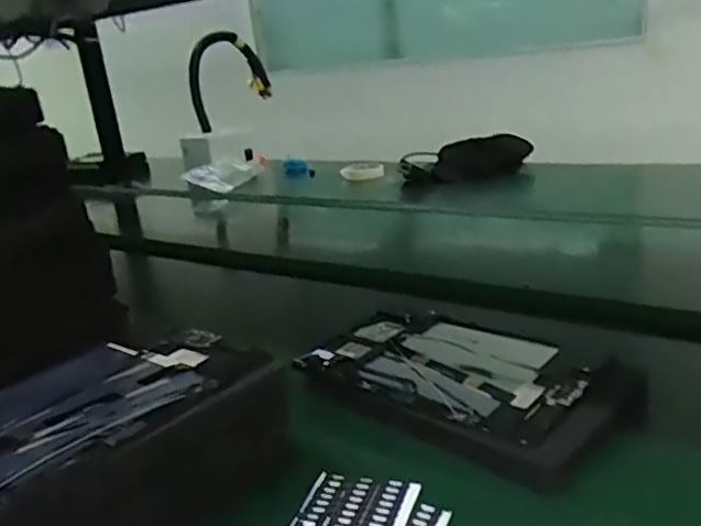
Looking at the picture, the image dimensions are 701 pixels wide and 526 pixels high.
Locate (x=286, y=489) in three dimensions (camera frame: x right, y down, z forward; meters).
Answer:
(-0.045, 0.159, 0.463)

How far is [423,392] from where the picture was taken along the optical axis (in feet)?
1.746

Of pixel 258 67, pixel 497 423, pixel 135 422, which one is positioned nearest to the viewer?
pixel 135 422

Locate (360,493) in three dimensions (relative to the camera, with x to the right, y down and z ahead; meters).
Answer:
(0.007, 0.154, 0.440)

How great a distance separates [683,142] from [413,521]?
2500 millimetres

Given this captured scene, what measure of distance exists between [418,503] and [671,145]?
2.479m

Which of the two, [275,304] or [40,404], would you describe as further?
[275,304]

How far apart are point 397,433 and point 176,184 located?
1.674 metres

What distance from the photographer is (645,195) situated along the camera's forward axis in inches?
57.31

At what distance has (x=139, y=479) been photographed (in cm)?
37.7

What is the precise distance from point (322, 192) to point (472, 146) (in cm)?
41.6

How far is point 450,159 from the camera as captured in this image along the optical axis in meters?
1.359

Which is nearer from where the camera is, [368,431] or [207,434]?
[207,434]

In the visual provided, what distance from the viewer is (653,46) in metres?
2.237

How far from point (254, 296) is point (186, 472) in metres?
1.532

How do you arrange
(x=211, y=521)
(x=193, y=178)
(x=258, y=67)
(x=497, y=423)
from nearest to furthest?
(x=211, y=521) → (x=497, y=423) → (x=193, y=178) → (x=258, y=67)

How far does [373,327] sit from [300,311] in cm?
137.5

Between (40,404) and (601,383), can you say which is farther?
(601,383)

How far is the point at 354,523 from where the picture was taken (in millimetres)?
412

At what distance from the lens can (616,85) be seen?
2492 millimetres

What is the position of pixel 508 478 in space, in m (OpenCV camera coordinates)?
(0.106, 0.144, 0.440)

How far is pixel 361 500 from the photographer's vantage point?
433 millimetres

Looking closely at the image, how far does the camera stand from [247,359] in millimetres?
440
